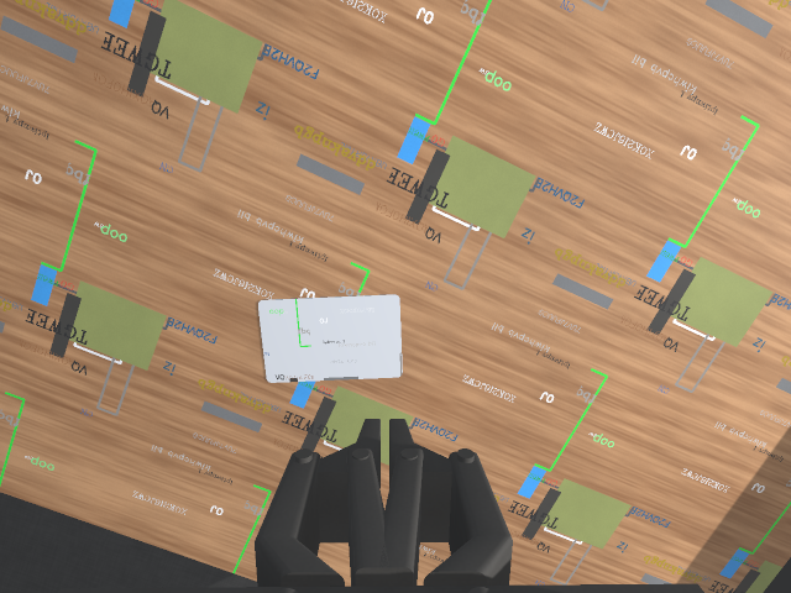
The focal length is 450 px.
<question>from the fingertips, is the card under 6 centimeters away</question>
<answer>No</answer>
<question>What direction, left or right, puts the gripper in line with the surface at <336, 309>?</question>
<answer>Left</answer>
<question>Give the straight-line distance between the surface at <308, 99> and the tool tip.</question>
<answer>About 19.2 centimeters</answer>
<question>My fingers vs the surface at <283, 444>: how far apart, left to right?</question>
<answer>6.8 centimeters left</answer>
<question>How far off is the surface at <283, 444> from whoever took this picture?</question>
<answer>About 29.6 centimeters</answer>
